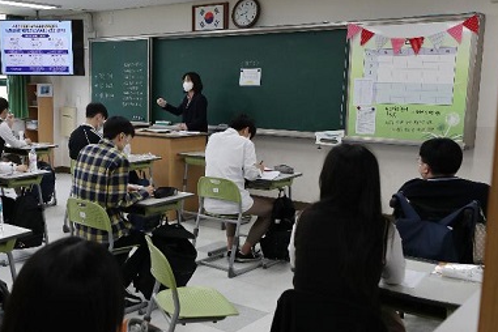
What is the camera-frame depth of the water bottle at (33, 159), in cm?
619.9
